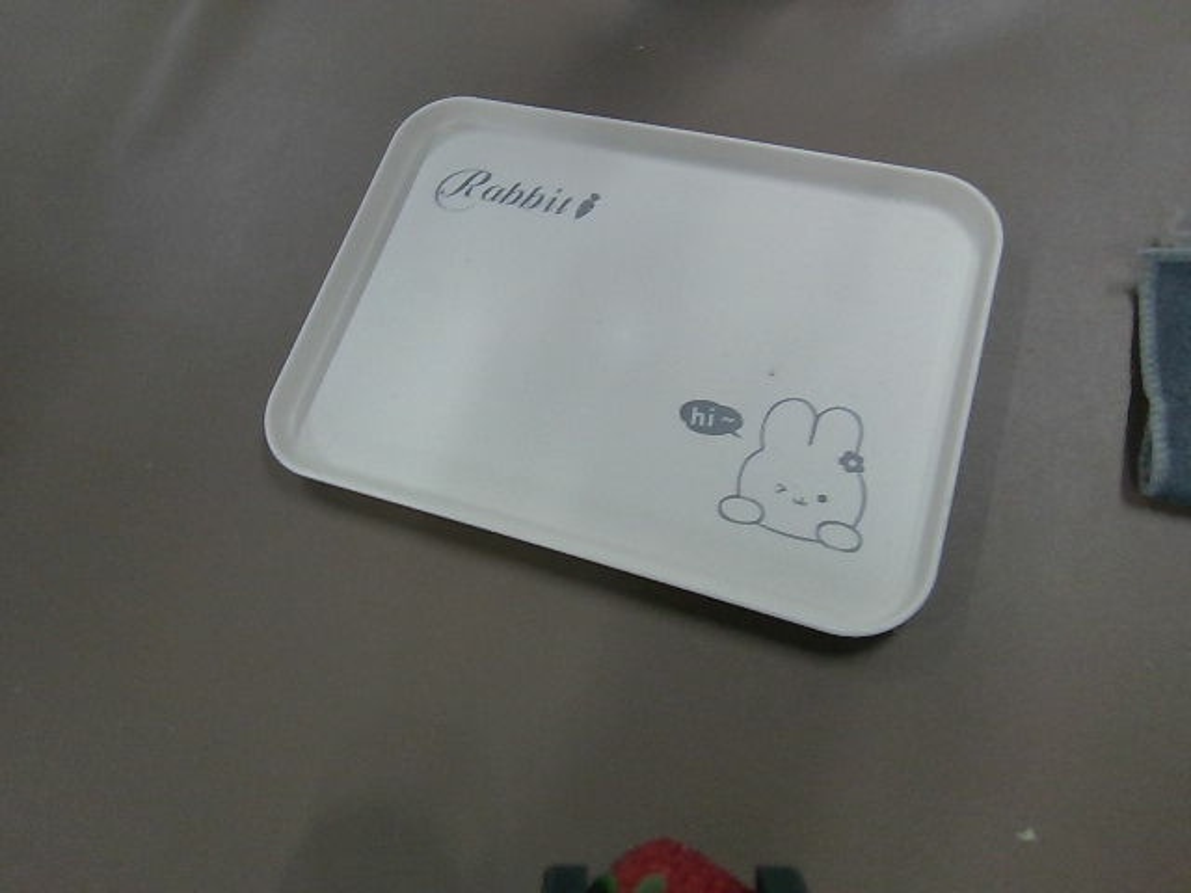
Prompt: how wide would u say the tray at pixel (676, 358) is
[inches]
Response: 12.2

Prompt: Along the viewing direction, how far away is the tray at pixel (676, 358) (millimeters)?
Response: 398

